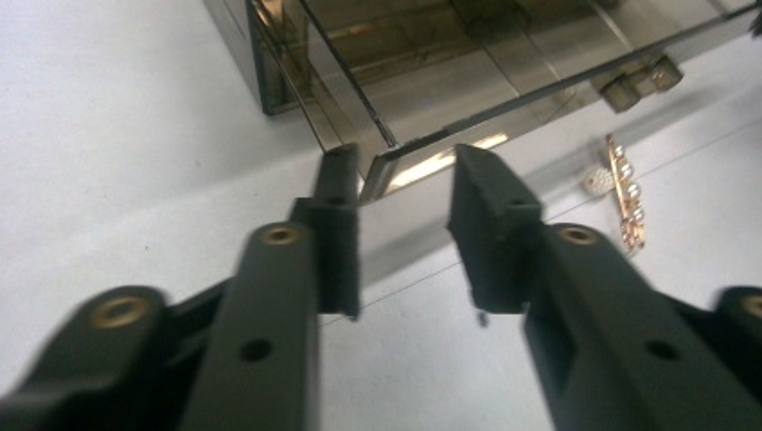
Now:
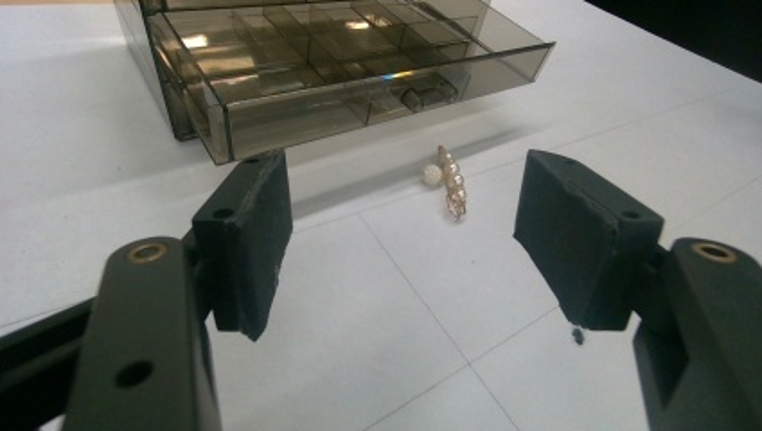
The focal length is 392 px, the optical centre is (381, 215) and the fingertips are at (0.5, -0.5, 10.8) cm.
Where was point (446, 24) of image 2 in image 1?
out of view
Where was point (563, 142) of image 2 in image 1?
[751, 119]
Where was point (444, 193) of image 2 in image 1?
[611, 208]
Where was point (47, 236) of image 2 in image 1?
[130, 280]
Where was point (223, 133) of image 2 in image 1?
[380, 174]
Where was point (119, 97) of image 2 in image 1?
[177, 35]
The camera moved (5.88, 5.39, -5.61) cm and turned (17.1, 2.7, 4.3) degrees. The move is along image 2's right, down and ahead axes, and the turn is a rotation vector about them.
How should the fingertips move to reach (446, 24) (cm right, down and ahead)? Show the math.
Same point in image 1: out of view, so can't triangulate
Depth by eye ≈ 28.6 cm
Right of the camera ≈ 4.8 cm
Down from the camera ≈ -14.1 cm
From the fingertips = (right, down, depth) − fingertips = (4.8, -14.1, 28.6) − (0.5, -0.5, 10.8) = (4.3, -13.6, 17.8) cm
Between the fingers? no
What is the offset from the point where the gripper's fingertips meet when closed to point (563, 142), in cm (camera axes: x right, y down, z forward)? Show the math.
Same point in image 1: (751, 119)
Lens distortion: small
With the camera's turn undone = (751, 119) rotated by (-17.1, -2.7, -4.3) degrees = (702, 215)
Parallax in x = 702 − 563 = 139 px
Pixels from centre = 702 − 381 = 321 px
Depth = (focal length × move right − pixels from centre × move ahead) / parallax = (392 × 5.88 − 321 × (-5.61)) / 139 = (2304.96 − (-1800.81)) / 139 = 4105.77 / 139 = 29.5 cm
Right of the camera = (x − centre x) × depth / focal length = (563 − 381) × 29.5 / 392 = 13.7 cm
Down from the camera = (y − centre y) × depth / focal length = (142 − 215) × 29.5 / 392 = -5.5 cm
From the fingertips = (right, down, depth) − fingertips = (13.7, -5.5, 29.5) − (0.5, -0.5, 10.8) = (13.2, -5.0, 18.7) cm
Between the fingers? no
